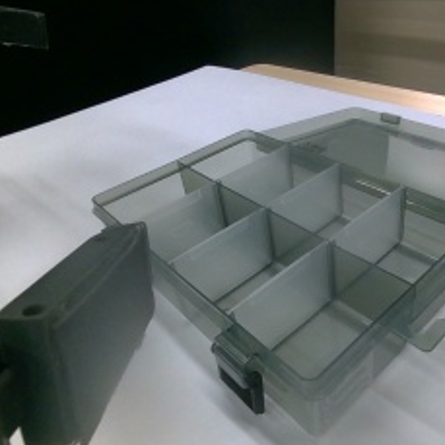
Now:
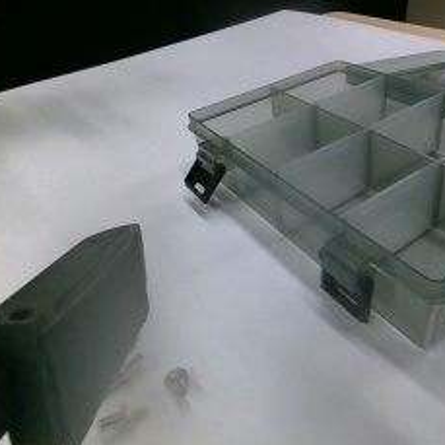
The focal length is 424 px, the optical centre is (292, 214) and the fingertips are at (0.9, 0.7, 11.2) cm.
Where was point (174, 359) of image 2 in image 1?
out of view
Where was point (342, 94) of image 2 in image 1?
[246, 168]
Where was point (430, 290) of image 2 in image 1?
[307, 388]
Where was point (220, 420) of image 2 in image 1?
out of view
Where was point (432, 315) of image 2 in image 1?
[315, 410]
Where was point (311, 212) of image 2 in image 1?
[202, 306]
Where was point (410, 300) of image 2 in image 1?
[295, 394]
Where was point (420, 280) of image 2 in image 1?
[297, 379]
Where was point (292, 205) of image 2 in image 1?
[186, 297]
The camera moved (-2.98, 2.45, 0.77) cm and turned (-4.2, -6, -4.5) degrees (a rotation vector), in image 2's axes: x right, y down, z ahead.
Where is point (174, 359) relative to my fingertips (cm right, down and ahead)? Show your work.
Same point in image 1: out of view, so can't triangulate
Depth by eye ≈ 17.4 cm
Right of the camera = (x - centre x) × depth / focal length = (174 - 292) × 17.4 / 424 = -4.8 cm
Down from the camera = (y - centre y) × depth / focal length = (359 - 214) × 17.4 / 424 = 6.0 cm
From the fingertips = (right, down, depth) - fingertips = (-4.8, 6.0, 17.4) - (0.9, 0.7, 11.2) = (-5.7, 5.3, 6.2) cm
Would closing now pinch that exact spot? no
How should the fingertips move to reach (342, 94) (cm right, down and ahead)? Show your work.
Same point in image 1: (246, 168)
Lens distortion: small
Corrected for the turn = (246, 168) rotated by (4.2, 6, 4.5) degrees = (295, 135)
Parallax in x = 295 - 342 = -47 px
Pixels from centre = 295 - 292 = 3 px
Depth = (focal length × move right - pixels from centre × move ahead) / parallax = (424 × (-2.98) - 3 × 0.77) / (-47) = (-1263.52 - 2.31) / (-47) = -1265.83 / (-47) = 26.9 cm
Right of the camera = (x - centre x) × depth / focal length = (342 - 292) × 26.9 / 424 = 3.2 cm
Down from the camera = (y - centre y) × depth / focal length = (94 - 214) × 26.9 / 424 = -7.6 cm
From the fingertips = (right, down, depth) - fingertips = (3.2, -7.6, 26.9) - (0.9, 0.7, 11.2) = (2.3, -8.3, 15.7) cm
Would closing now pinch that exact spot? no
